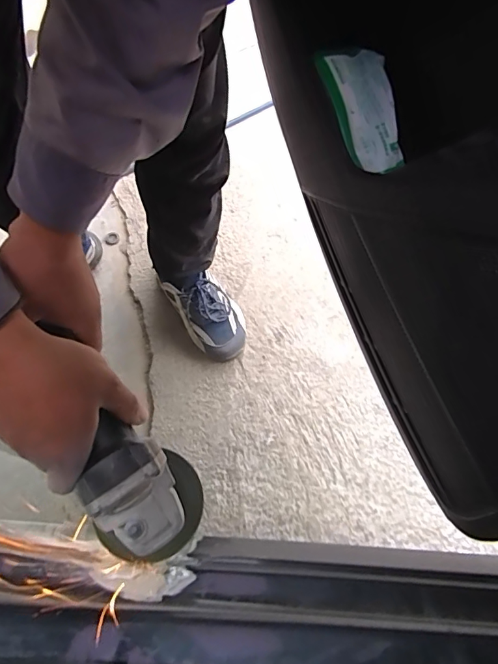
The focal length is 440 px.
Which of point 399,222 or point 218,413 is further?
point 218,413

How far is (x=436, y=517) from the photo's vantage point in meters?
0.722

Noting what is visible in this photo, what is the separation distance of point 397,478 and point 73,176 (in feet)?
2.219

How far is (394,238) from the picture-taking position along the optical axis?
0.262m

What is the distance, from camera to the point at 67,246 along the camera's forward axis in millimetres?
334

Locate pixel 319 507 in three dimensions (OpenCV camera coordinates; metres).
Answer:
(0.113, 0.282, 0.726)

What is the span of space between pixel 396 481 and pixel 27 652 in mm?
589

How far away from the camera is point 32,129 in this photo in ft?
0.970

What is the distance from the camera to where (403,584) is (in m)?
0.417

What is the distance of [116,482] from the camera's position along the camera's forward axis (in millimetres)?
331

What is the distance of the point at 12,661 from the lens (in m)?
0.301

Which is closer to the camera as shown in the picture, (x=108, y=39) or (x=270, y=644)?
(x=108, y=39)

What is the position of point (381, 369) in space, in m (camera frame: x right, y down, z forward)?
(0.103, 0.029, 0.348)

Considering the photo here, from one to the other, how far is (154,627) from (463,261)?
34.4cm

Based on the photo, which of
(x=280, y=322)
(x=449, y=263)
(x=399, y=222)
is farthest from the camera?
(x=280, y=322)

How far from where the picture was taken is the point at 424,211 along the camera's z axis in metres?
0.239

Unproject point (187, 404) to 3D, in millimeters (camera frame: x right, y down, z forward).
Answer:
(-114, 131, 804)

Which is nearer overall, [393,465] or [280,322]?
[393,465]

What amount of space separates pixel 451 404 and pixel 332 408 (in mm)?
555

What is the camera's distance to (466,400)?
0.802 ft

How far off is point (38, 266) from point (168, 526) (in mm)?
233

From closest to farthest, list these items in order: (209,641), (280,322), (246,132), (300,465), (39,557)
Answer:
1. (209,641)
2. (39,557)
3. (300,465)
4. (280,322)
5. (246,132)

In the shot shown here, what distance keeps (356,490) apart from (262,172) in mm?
719
